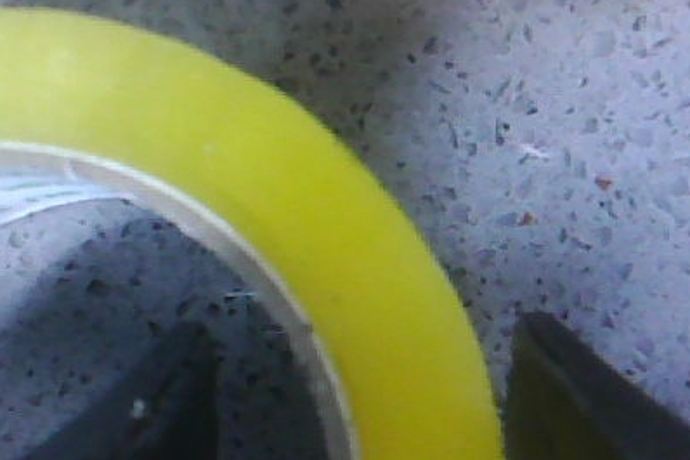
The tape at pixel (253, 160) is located 46 millimeters from the end effector's fingertips.
